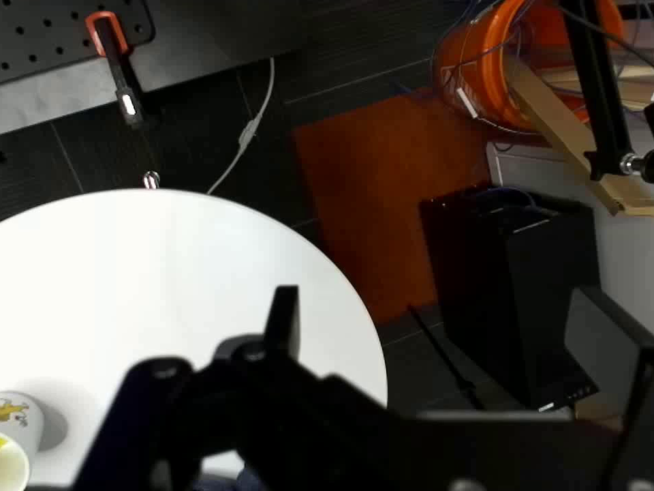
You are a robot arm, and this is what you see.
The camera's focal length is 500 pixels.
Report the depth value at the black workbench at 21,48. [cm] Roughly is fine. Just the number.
56
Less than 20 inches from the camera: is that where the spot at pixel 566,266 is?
no
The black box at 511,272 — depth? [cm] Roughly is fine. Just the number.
115
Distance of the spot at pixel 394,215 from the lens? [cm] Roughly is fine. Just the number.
159
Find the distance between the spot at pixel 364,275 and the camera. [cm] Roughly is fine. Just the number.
161
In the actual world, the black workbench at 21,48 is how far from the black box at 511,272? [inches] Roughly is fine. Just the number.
40
